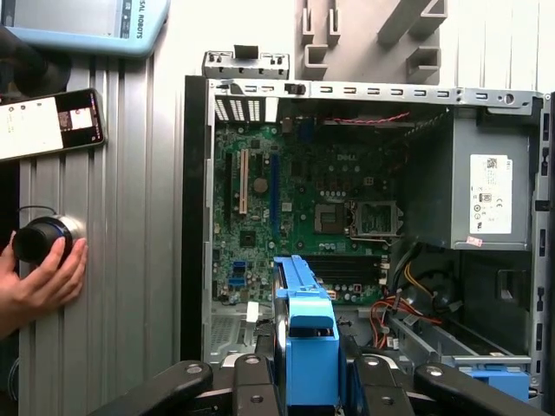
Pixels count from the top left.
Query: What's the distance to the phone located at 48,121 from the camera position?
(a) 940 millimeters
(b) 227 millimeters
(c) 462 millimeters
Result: (c) 462 millimeters
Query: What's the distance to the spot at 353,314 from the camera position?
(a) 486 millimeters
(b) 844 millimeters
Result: (a) 486 millimeters
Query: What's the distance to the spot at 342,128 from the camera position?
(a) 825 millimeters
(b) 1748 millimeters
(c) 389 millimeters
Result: (c) 389 millimeters
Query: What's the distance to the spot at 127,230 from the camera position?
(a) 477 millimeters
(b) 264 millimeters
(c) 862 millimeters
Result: (a) 477 millimeters
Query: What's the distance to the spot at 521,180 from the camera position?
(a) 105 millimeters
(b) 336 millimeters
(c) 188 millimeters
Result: (b) 336 millimeters
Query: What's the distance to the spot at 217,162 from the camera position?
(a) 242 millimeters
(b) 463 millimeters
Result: (b) 463 millimeters
